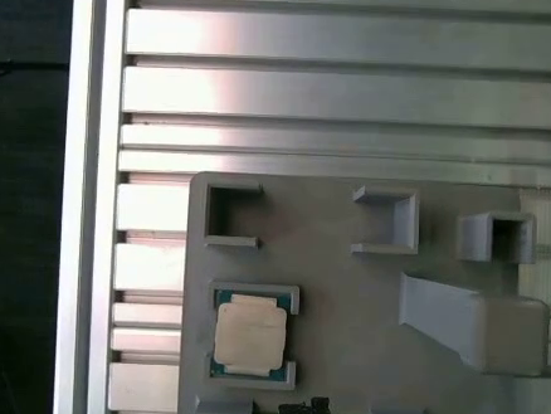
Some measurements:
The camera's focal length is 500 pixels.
Is the spot at pixel (185,224) or is the spot at pixel (4,102) the farther one from the camera?
[A] the spot at pixel (4,102)
[B] the spot at pixel (185,224)
=> A
Is the spot at pixel (239,218) or is the spot at pixel (528,335) the farther one from the camera?
[A] the spot at pixel (528,335)
[B] the spot at pixel (239,218)
=> B
Compute the depth of the spot at pixel (144,58) in camera coordinates.
[A] 19.0 cm
[B] 34.4 cm
=> B
How far does the spot at pixel (336,293) lie from the point of view of this shot?
[A] 46.3 cm
[B] 32.3 cm
[C] 22.6 cm
=> B
Estimate depth: the spot at pixel (357,233).
[A] 32.6 cm
[B] 20.3 cm
=> A
The spot at pixel (357,233) is how far from the spot at pixel (185,224)?
[A] 7.5 cm
[B] 11.4 cm
=> B
Using depth, how far is the spot at pixel (528,335) from the spot at pixel (4,102)?
[A] 130.8 cm
[B] 59.6 cm
[C] 12.4 cm
[D] 27.2 cm
=> A
